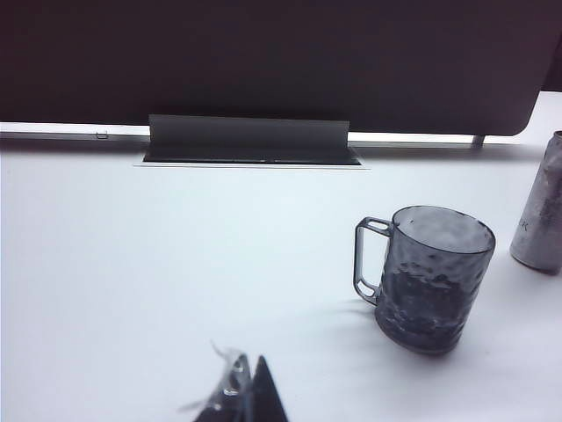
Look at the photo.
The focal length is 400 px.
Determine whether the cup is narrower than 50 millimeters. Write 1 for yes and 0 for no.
0
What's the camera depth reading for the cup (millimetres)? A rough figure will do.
304
